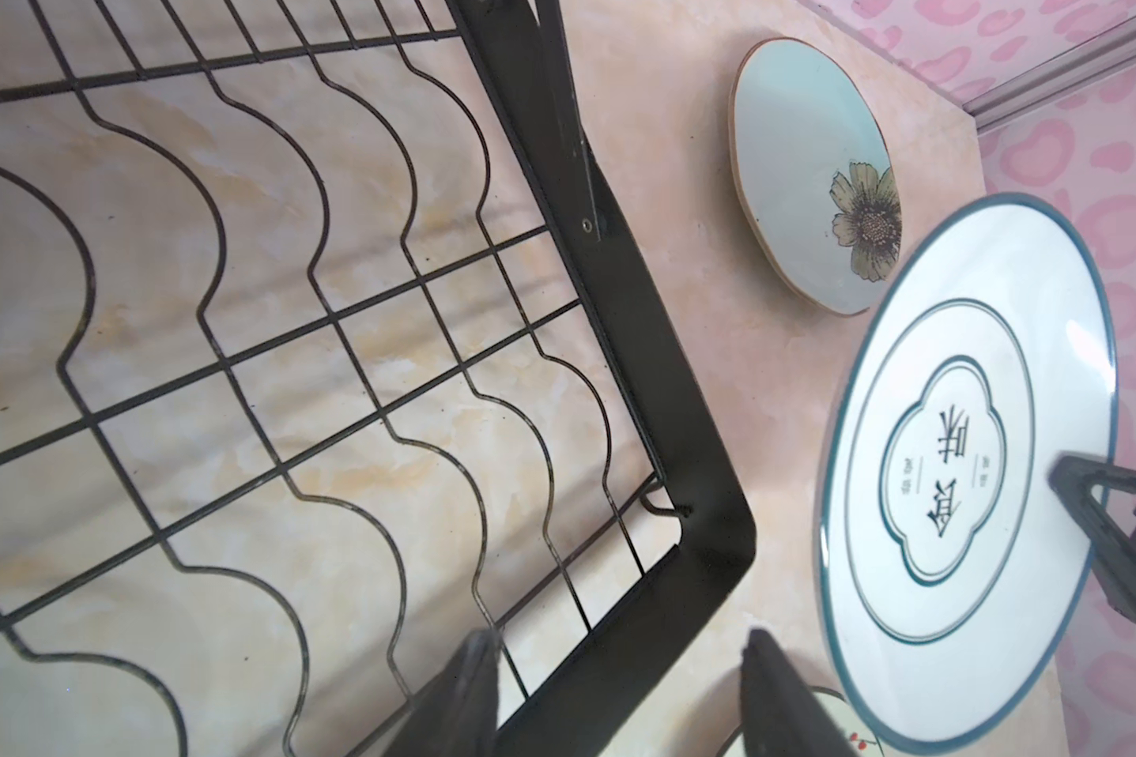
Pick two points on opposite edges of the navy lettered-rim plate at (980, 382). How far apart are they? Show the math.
True size ≈ 19.7 cm
Opposite edges: (902, 749), (1027, 195)
Size in pixels = √((1027 − 902)² + (749 − 195)²) = 568 px
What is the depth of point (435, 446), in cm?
21.9
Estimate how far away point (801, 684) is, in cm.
7.9
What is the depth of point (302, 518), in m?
0.19
